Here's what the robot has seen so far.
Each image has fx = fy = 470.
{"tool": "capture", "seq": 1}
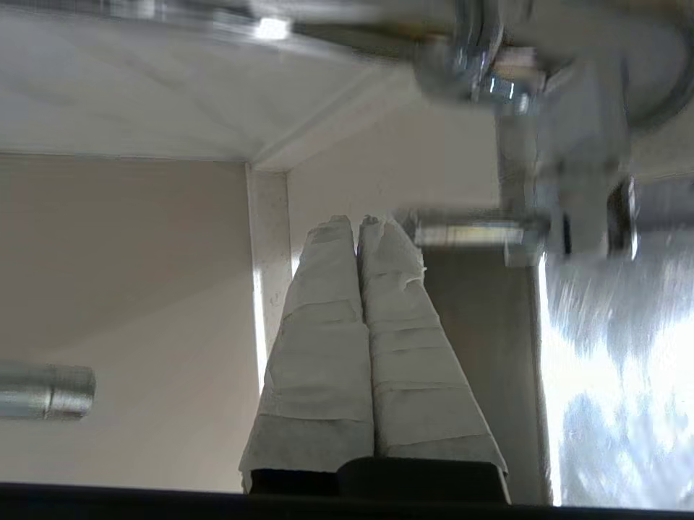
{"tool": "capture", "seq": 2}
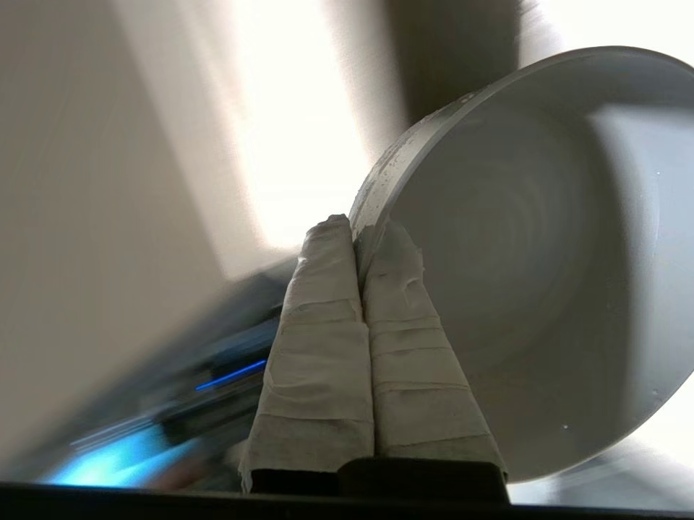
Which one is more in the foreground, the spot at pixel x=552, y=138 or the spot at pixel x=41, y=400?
spot at pixel x=552, y=138
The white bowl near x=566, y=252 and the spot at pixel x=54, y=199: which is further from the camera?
spot at pixel x=54, y=199
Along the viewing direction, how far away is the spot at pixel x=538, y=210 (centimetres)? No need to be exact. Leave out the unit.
16
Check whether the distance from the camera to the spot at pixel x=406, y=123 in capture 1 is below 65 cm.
yes
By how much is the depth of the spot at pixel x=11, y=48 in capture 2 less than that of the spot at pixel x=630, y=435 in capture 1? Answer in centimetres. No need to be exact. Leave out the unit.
12
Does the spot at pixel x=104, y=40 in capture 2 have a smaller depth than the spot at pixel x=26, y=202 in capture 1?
yes
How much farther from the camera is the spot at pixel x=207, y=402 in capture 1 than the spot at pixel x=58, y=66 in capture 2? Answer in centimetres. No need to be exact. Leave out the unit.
18
